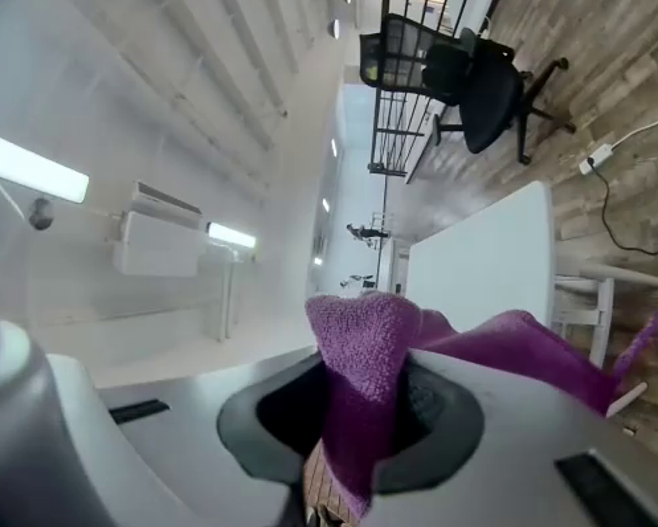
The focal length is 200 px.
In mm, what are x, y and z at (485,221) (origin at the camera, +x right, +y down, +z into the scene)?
(323, -83, 338)

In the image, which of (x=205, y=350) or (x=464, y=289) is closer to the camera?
(x=464, y=289)

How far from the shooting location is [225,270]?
261.2 centimetres

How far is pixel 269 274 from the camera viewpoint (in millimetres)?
4377

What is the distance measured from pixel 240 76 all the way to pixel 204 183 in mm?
2370

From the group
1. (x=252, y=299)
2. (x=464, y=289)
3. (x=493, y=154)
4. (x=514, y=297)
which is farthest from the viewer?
(x=252, y=299)

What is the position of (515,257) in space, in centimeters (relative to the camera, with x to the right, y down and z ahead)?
(30.3, -0.4, 24.7)

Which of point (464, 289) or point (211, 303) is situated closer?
point (464, 289)

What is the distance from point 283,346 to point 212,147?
3139 mm

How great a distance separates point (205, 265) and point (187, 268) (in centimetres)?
94.8

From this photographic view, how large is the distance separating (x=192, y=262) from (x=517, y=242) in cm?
247.6

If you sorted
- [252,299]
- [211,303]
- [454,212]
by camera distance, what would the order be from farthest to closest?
1. [252,299]
2. [211,303]
3. [454,212]

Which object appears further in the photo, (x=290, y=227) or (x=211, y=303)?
(x=290, y=227)

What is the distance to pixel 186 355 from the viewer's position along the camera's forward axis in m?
1.99

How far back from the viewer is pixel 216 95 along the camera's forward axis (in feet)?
8.25

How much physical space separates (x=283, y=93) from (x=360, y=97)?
2.10 m

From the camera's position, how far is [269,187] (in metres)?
4.45

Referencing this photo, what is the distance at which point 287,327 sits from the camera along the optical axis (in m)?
3.58

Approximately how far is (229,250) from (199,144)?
5.211 feet

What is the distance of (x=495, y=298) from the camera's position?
0.963ft

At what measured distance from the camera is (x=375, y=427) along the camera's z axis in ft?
0.23

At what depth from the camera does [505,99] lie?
1.628 ft

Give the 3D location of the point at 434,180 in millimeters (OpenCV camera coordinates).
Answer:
(1535, -1204, 2527)
